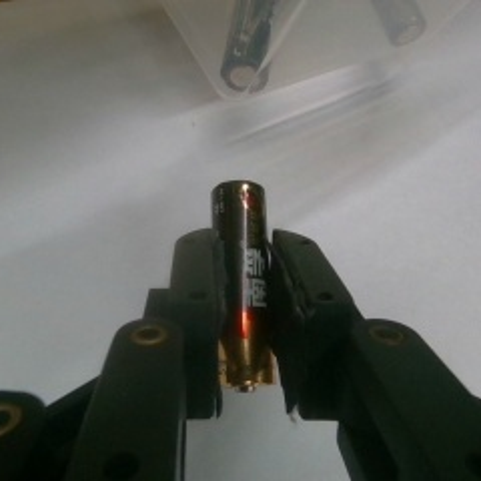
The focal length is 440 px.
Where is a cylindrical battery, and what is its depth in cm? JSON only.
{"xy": [239, 195], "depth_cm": 9.2}
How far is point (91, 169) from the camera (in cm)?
14.3
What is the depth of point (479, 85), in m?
0.226
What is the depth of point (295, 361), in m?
0.078
